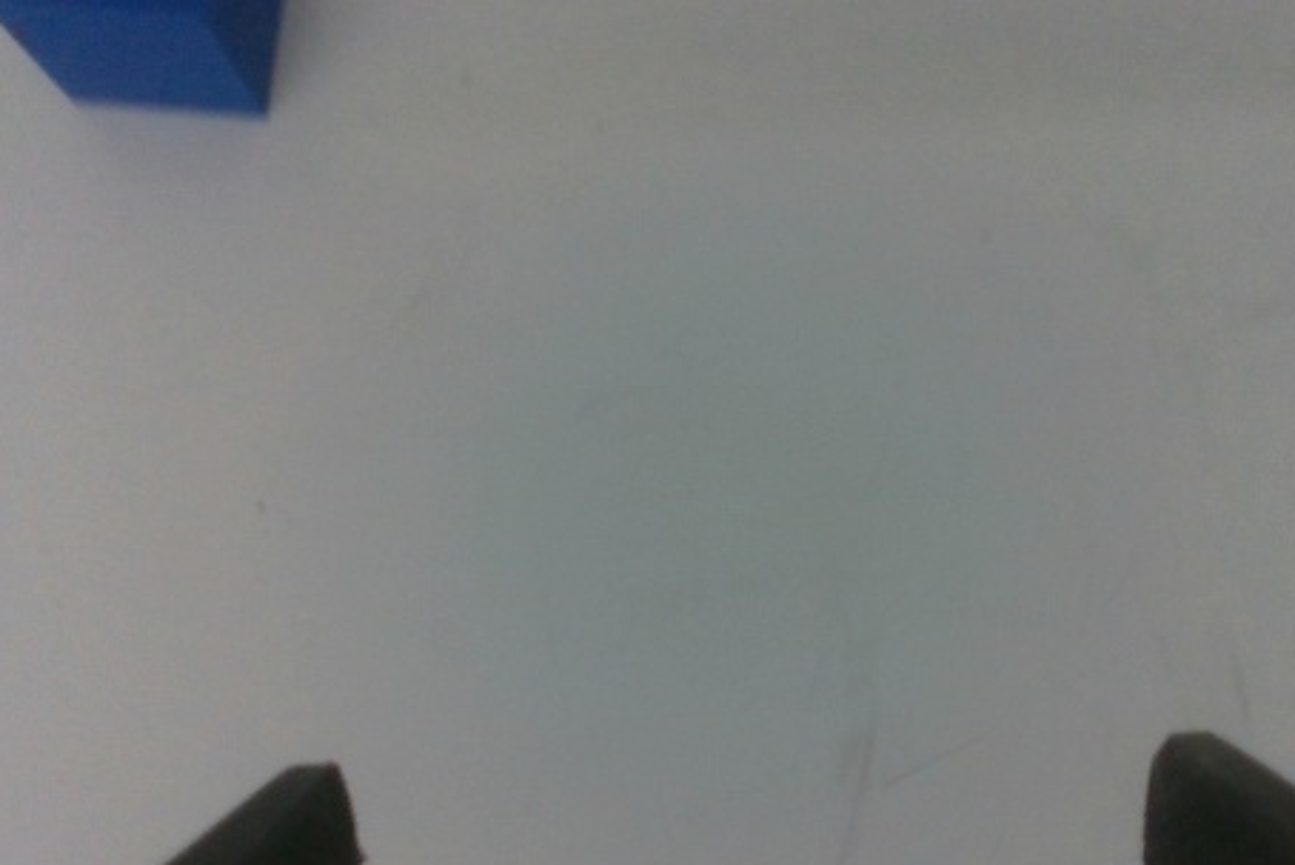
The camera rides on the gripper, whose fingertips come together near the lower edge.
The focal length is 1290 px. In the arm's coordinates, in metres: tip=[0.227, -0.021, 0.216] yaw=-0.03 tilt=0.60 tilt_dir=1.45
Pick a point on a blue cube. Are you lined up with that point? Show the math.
Blue cube: at (129, 52)
Where the gripper would land, going straight down: (710, 812)
Offset right in the image ≈ -0.131 m
Offset up in the image ≈ 0.182 m
Image right, in the arm's axes = (cos(yaw), sin(yaw)) = (cos(-0.03), sin(-0.03)) = (1.000, -0.030)
Image up, in the arm's axes = (-sin(yaw), cos(yaw)) = (0.030, 1.000)
Move = offset right * image right + offset up * image up = -0.131 * (1.000, -0.030) + 0.182 * (0.030, 1.000) = (-0.126, 0.186) m
New position = tip + move = (0.227, -0.021) + (-0.126, 0.186) = (0.101, 0.165) m
Length of the move = sqrt((-0.126)^2 + 0.186^2) = 0.225 m
Lined up (within 0.02 m)? 0.225 >= 0.02, so no
